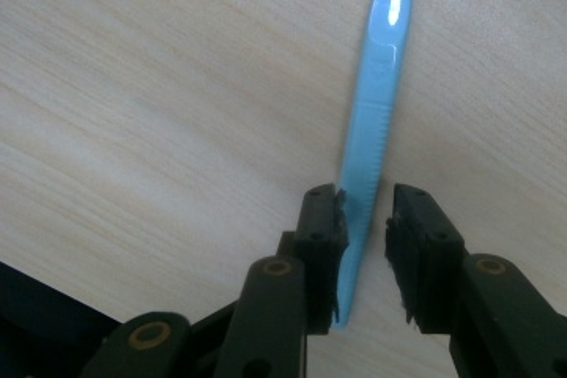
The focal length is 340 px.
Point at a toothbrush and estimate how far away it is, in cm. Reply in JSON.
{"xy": [370, 142], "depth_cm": 11.6}
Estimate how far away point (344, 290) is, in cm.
13.5
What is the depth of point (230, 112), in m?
0.12
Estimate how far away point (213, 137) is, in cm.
12.5
